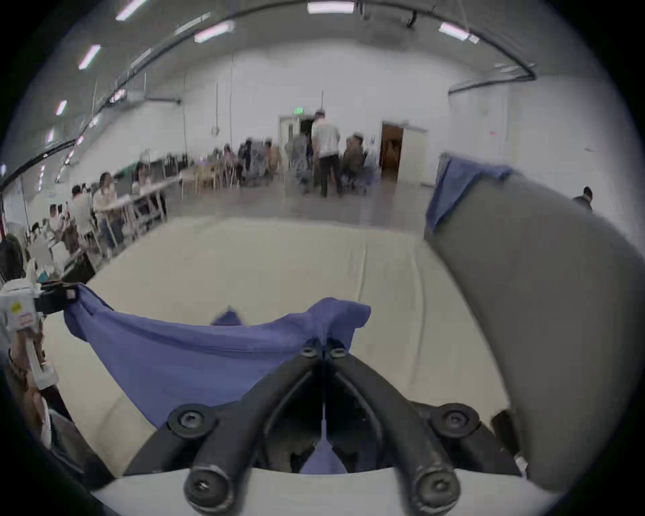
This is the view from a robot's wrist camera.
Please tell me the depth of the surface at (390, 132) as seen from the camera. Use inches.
209.6 inches or so.
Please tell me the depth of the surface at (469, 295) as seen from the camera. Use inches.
23.1 inches or so.
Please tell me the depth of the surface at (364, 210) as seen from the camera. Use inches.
125.5 inches or so.
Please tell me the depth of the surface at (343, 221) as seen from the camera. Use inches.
106.2 inches or so.
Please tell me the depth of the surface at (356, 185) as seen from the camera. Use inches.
172.2 inches or so.
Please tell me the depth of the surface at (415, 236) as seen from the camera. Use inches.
43.2 inches or so.
